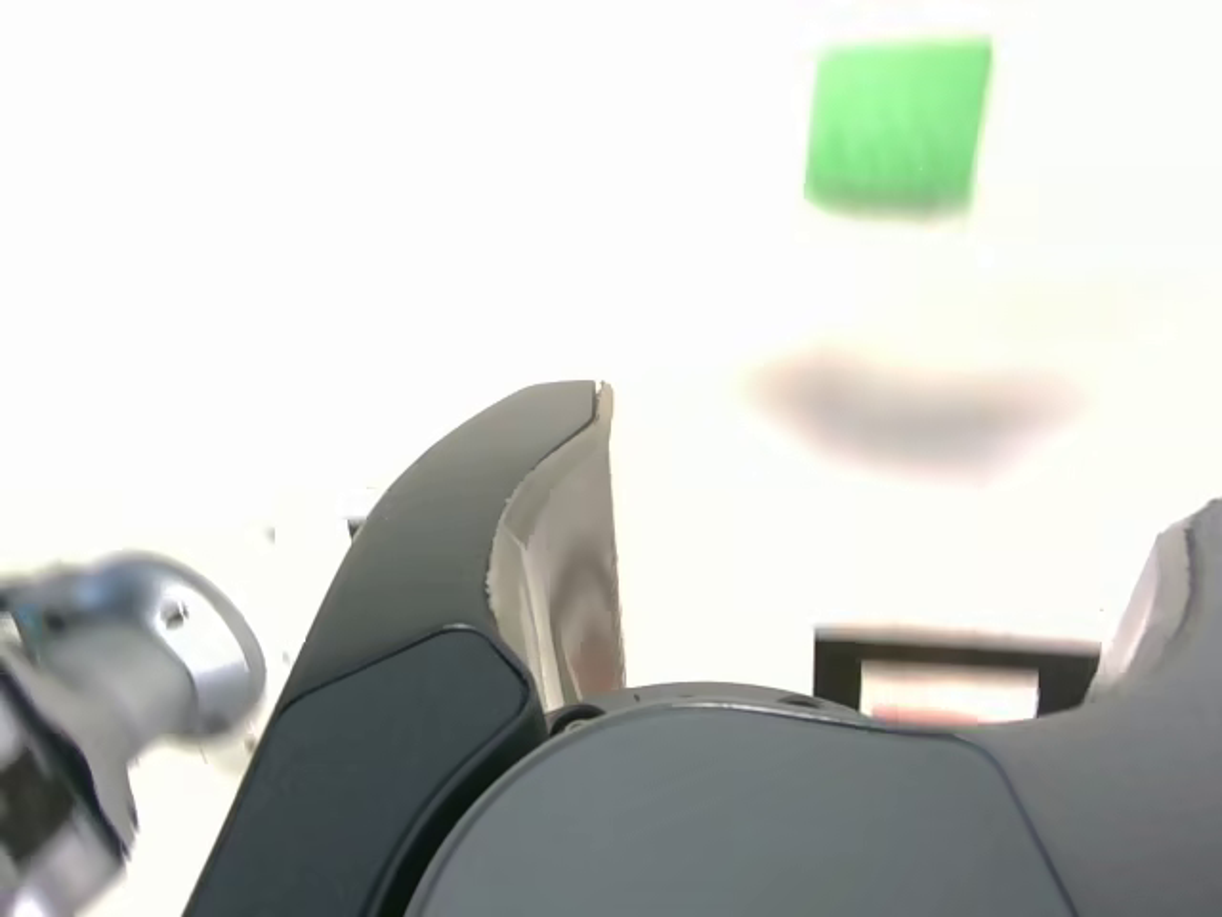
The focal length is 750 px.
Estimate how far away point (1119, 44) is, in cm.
19.6
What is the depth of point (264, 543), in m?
0.332
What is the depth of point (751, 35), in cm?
21.5
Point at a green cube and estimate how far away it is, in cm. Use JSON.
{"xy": [898, 125], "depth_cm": 21.3}
